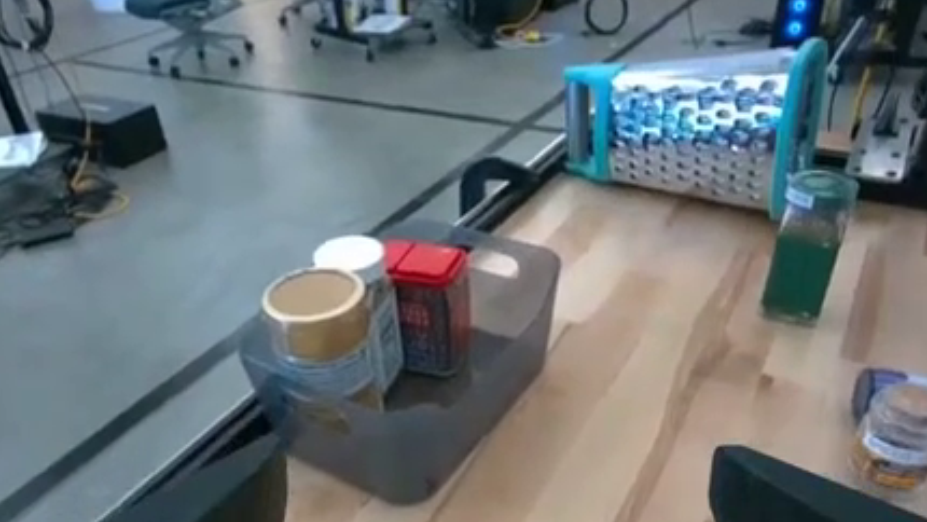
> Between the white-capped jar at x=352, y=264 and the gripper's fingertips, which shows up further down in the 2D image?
The gripper's fingertips are further down in the 2D image.
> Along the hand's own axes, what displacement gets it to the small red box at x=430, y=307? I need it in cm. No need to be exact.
In the end effector's own frame, reaching the small red box at x=430, y=307 takes a move of 2 centimetres to the left, 6 centimetres down and 30 centimetres forward.
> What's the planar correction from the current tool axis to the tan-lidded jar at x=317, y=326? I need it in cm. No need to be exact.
The alignment correction needed for the tan-lidded jar at x=317, y=326 in the end effector's frame is 7 centimetres to the left and 6 centimetres down.
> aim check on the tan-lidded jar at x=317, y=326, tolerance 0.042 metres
no
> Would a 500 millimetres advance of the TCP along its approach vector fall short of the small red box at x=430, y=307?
no
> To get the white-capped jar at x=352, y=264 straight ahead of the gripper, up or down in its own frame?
For pointing at the white-capped jar at x=352, y=264, the required vertical shift in gripper coordinates is down.
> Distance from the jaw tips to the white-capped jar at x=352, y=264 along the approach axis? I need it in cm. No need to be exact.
Approx. 28 centimetres.
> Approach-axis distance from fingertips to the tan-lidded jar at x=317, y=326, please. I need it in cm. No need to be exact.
Approximately 24 centimetres.
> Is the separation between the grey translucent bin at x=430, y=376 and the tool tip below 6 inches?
no
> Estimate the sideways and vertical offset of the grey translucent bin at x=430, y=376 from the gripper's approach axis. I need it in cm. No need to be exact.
The gripper should go 2 centimetres to the left and 11 centimetres down.
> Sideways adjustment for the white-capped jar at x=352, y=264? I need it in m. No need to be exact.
Close to 0.06 metres to the left.
